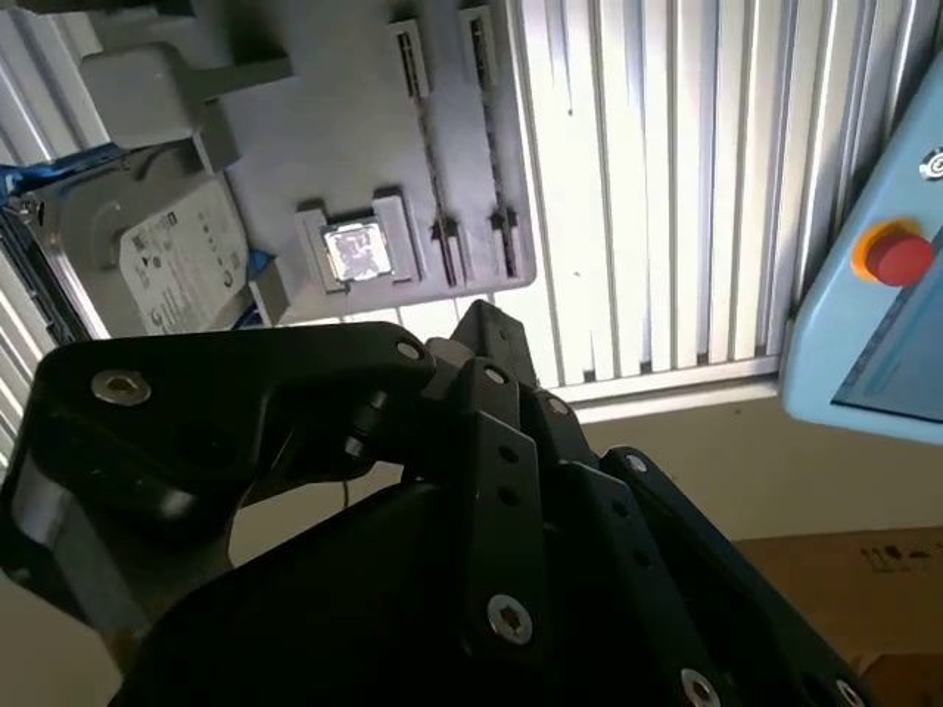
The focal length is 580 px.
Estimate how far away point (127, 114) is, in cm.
19.3
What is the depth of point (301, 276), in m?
0.368
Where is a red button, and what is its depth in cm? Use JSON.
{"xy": [899, 258], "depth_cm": 31.6}
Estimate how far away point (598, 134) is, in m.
0.333
